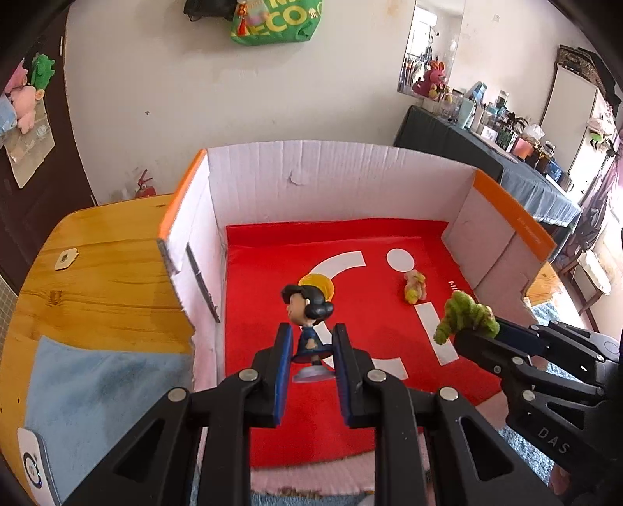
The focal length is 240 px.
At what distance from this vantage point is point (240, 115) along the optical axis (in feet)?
2.98

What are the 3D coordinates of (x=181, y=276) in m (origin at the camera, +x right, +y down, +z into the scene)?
(-0.069, 0.003, 0.112)

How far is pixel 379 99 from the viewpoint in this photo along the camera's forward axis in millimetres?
929

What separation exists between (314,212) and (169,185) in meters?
1.25

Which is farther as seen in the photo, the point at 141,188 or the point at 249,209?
the point at 141,188

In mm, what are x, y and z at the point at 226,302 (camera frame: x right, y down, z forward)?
(-74, 28, 194)

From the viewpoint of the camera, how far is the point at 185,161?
3.344 ft

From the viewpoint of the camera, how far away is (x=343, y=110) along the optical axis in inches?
38.11

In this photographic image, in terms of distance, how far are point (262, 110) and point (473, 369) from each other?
3.867 feet

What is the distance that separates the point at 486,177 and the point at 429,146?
90.1cm

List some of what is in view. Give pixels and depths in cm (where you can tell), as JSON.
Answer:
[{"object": "open cardboard box", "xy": [331, 175], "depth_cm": 20.1}, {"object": "wooden table", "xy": [97, 280]}, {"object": "small dark-haired figurine", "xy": [310, 311], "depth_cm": 11.7}]

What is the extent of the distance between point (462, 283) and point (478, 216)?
78 millimetres

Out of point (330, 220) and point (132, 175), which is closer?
point (330, 220)

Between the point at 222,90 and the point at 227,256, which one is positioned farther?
the point at 222,90

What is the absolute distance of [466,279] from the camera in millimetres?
239

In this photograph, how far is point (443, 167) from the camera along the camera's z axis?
204 mm

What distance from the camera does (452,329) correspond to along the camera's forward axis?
13.2 centimetres

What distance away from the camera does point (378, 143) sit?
3.716 feet
